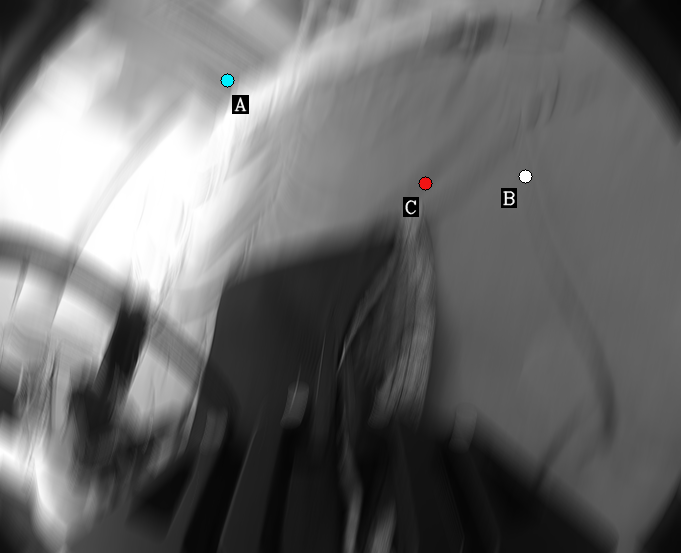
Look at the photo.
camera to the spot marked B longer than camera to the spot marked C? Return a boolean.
false
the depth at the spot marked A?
1.140 meters
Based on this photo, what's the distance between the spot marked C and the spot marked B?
0.101 meters
